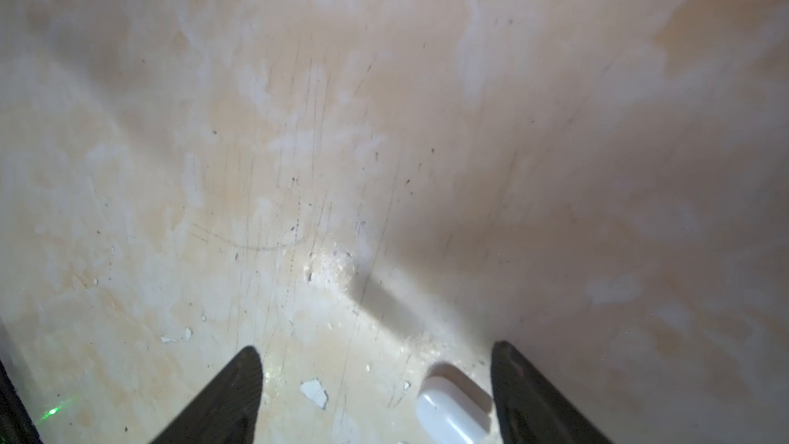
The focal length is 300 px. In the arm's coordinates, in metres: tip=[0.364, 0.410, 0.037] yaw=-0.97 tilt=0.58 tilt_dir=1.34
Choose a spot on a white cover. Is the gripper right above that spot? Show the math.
White cover: pixel (450, 415)
Going straight down, the gripper lands at: (396, 335)
Error right in the image: about 0.021 m
Error up in the image: about -0.021 m
Image right, in the arm's axes = (cos(yaw), sin(yaw)) = (cos(-0.97), sin(-0.97)) = (0.565, -0.825)
Image up, in the arm's axes = (-sin(yaw), cos(yaw)) = (0.825, 0.565)
Move = error right * image right + error up * image up = 0.021 * (0.565, -0.825) + (-0.021) * (0.825, 0.565) = (-0.005, -0.029) m
Goal = tip + move = (0.364, 0.410) + (-0.005, -0.029) = (0.359, 0.381) m
Distance to move = sqrt((-0.005)^2 + (-0.029)^2) = 0.029 m
Lined up (within 0.02 m)? 0.029 >= 0.02, so no
